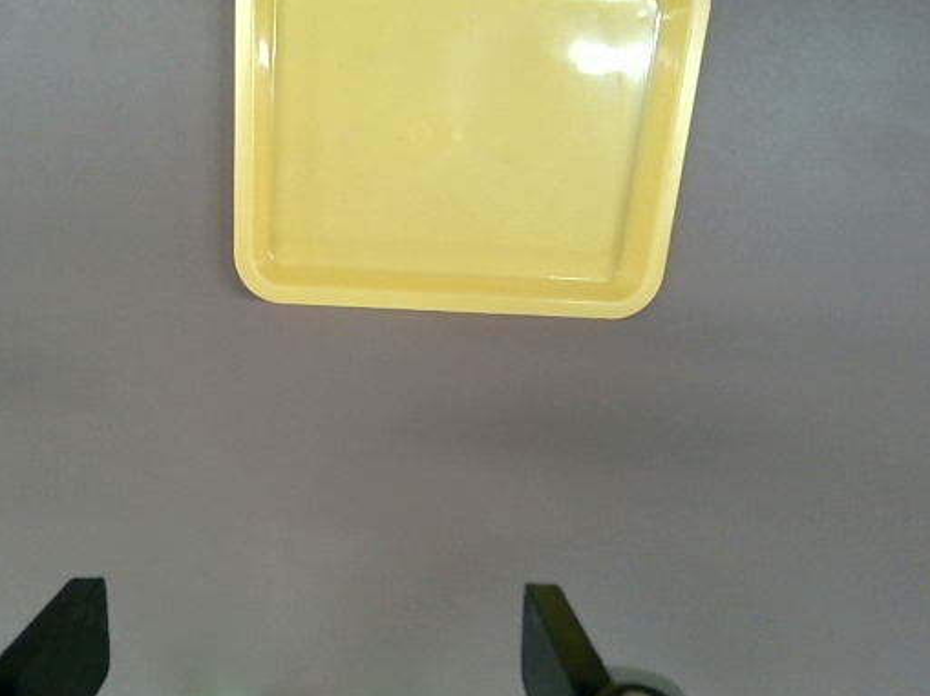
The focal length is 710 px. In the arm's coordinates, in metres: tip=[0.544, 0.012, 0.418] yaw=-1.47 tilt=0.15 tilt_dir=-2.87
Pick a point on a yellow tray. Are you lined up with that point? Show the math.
Yellow tray: at (466, 103)
Going straight down, the gripper lands at: (335, 277)
Error right in the image ~ 0.103 m
Error up in the image ~ 0.130 m
Image right, in the arm's axes = (cos(yaw), sin(yaw)) = (cos(-1.47), sin(-1.47)) = (0.101, -0.995)
Image up, in the arm's axes = (-sin(yaw), cos(yaw)) = (0.995, 0.101)
Move = error right * image right + error up * image up = 0.103 * (0.101, -0.995) + 0.130 * (0.995, 0.101) = (0.140, -0.089) m
Goal = tip + move = (0.544, 0.012) + (0.140, -0.089) = (0.684, -0.077) m
Length of the move = sqrt(0.140**2 + (-0.089)**2) = 0.166 m
Lined up (within 0.02 m)? 0.166 >= 0.02, so no
